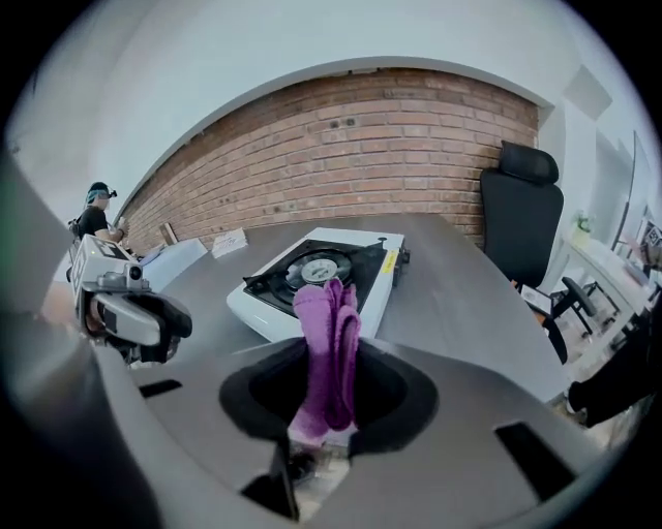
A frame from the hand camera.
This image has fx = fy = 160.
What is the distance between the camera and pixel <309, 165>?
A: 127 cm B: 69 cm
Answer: B
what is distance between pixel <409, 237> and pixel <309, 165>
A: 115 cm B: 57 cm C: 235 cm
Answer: B
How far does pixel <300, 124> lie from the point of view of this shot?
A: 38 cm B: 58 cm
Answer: B
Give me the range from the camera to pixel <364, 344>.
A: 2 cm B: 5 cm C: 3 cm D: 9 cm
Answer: D
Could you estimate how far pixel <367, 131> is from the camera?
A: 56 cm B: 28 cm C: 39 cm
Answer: A
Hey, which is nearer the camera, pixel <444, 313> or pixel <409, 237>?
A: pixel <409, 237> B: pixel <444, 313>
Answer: B
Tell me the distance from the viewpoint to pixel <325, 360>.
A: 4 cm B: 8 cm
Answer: B
